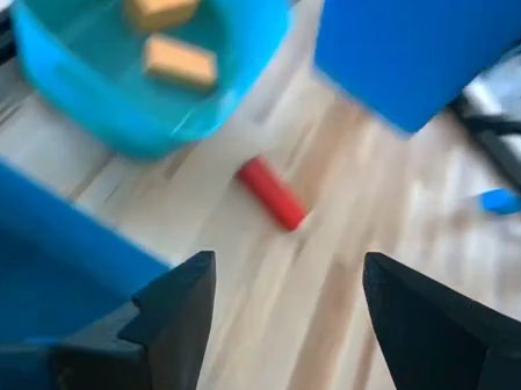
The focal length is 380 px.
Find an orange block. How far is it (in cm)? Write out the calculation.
Position in the image: (179, 62)
Endpoints: (144, 50), (216, 73)
Size in pixels = sqrt((216 - 144)^2 + (73 - 50)^2) = 76 px
True size ≈ 6.4 cm
Distance = focal length * true size / size in pixels = 380 * 6.4 / 76 = 32.0 cm
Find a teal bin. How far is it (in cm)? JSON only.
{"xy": [65, 20], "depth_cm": 28.2}
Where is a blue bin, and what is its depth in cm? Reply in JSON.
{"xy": [40, 271], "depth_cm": 23.6}
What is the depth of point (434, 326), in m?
0.074
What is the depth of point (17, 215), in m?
0.228
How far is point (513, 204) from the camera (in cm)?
61.9
